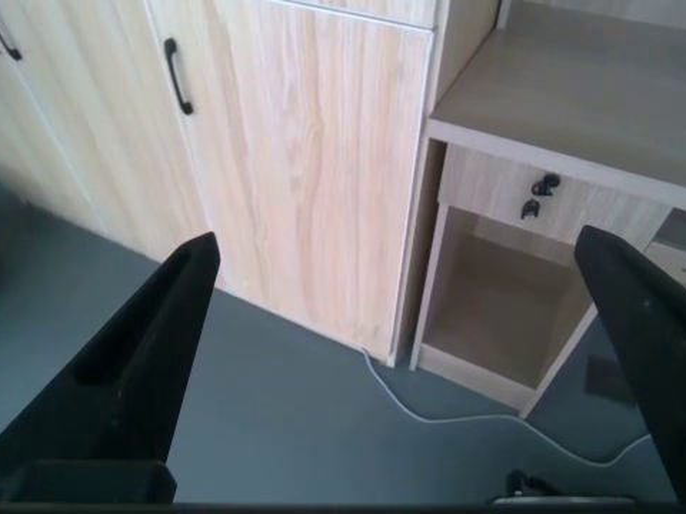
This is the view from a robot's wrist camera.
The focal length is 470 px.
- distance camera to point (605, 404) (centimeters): 105.3
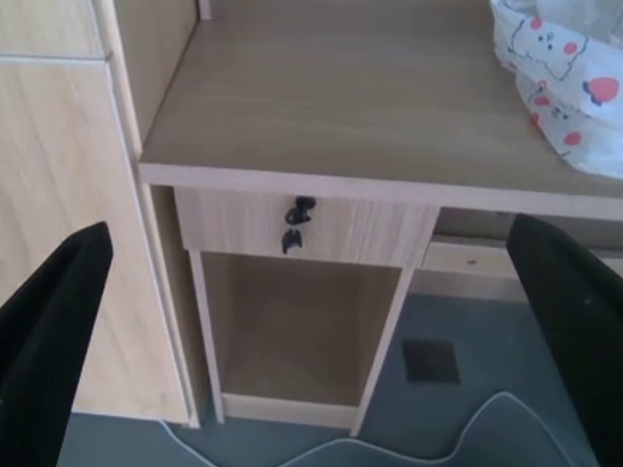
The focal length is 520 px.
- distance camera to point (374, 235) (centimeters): 61.0
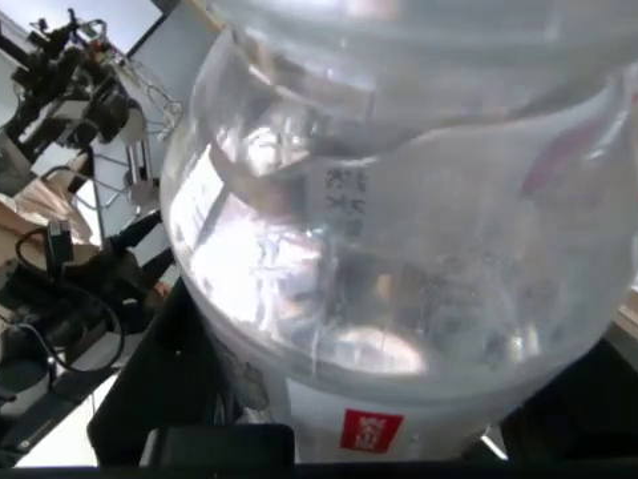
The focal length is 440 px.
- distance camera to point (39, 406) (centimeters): 50.6
